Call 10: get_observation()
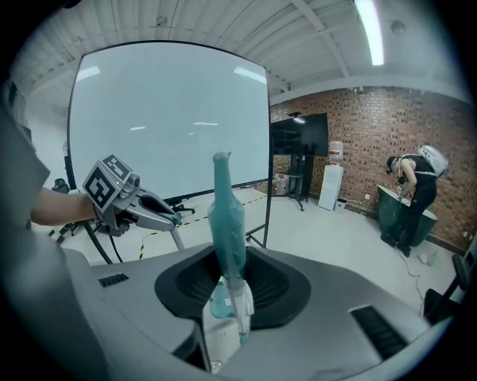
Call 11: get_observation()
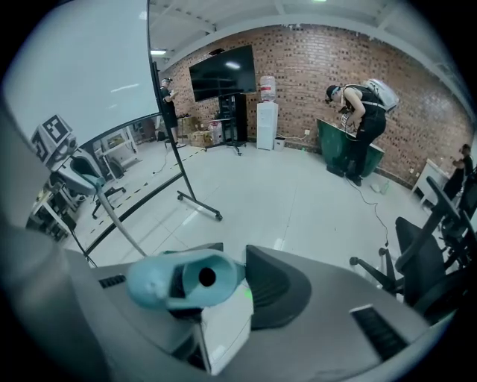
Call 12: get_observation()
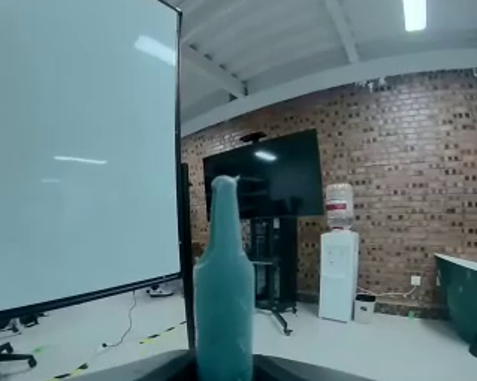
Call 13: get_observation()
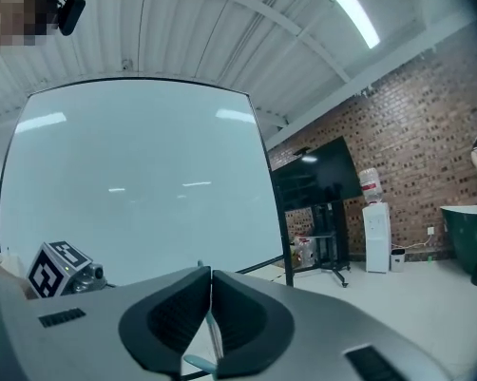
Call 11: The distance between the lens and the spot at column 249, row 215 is 0.89 m.
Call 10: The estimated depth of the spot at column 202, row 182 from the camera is 0.57 m.
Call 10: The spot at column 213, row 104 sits 0.48 m from the camera.
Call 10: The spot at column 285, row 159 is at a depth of 2.69 m.
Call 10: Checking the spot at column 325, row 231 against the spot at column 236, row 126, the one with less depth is the spot at column 236, row 126.
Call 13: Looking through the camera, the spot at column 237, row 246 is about 0.50 m away.
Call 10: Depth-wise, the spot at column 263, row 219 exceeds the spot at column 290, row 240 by 0.45 m.
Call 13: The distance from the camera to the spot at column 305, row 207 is 1.88 m.
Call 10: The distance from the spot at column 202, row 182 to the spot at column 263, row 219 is 1.34 m.
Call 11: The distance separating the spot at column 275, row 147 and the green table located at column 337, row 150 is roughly 0.99 m.
